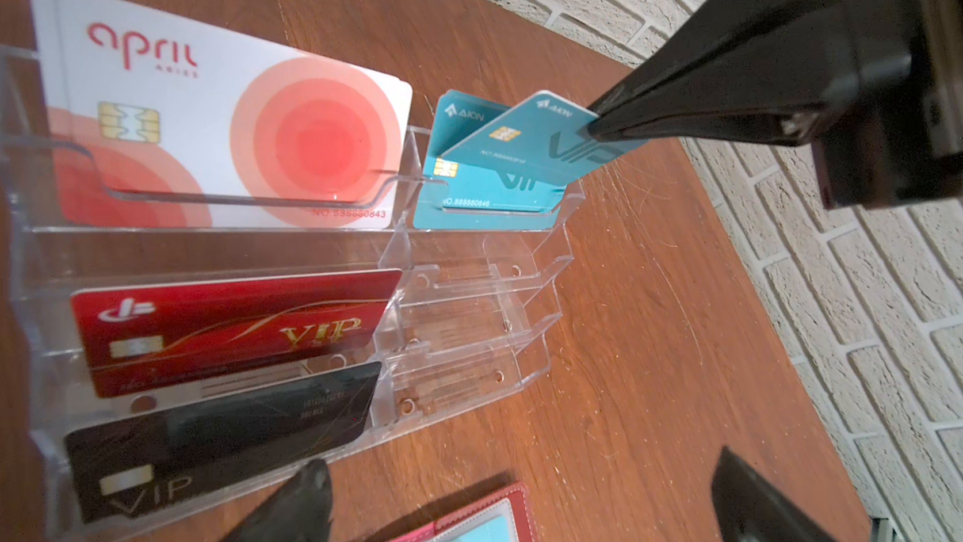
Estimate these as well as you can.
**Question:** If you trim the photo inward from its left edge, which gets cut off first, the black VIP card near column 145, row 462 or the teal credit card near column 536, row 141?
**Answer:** the black VIP card

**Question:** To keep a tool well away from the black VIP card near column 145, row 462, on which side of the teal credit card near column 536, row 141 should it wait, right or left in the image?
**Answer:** right

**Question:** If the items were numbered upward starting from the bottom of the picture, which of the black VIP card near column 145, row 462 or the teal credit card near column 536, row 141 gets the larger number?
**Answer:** the teal credit card

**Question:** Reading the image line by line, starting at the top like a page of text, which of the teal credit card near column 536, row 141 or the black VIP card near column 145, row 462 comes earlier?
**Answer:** the teal credit card

